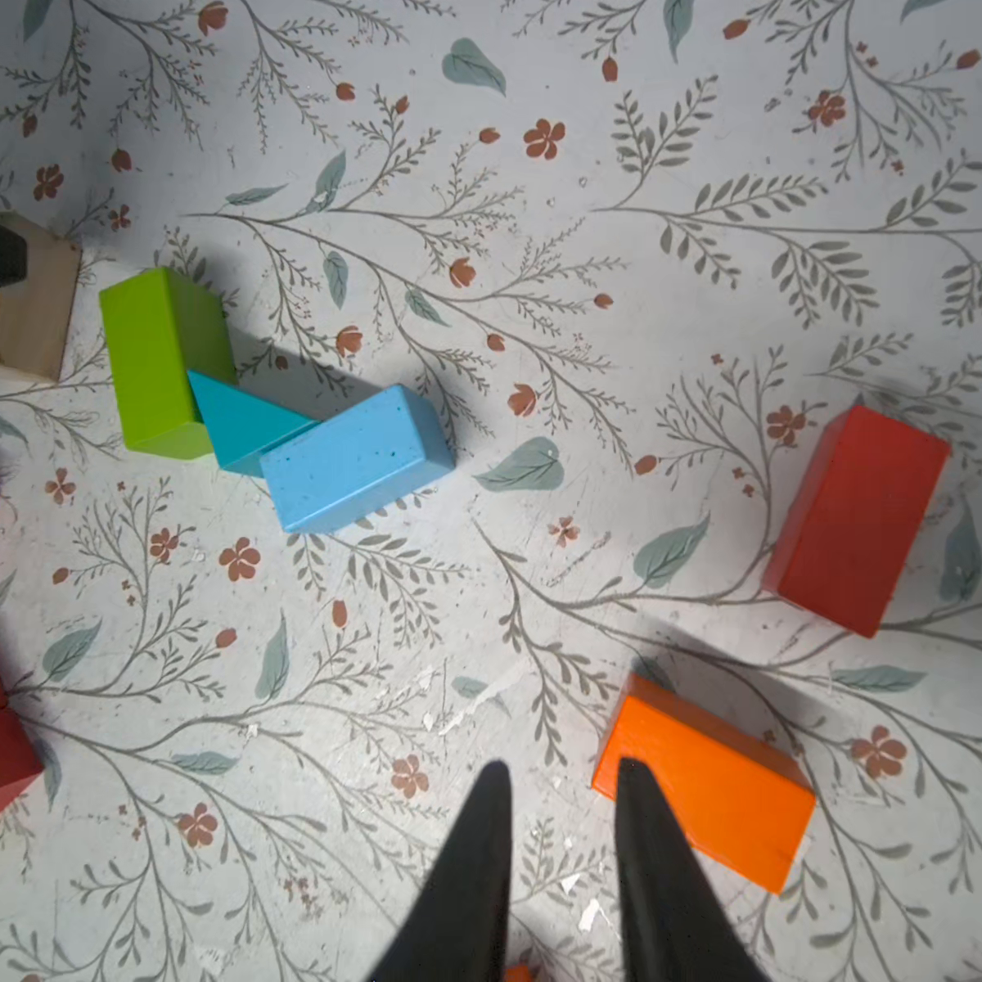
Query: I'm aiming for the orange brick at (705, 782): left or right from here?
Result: right
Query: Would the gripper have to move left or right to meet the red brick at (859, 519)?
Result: right
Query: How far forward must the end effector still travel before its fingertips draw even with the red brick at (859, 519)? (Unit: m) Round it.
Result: 0.08
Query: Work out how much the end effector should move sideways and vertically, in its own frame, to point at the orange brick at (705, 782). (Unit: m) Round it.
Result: right: 0.04, down: 0.06
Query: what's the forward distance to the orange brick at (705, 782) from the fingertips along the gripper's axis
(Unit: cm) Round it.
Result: 5
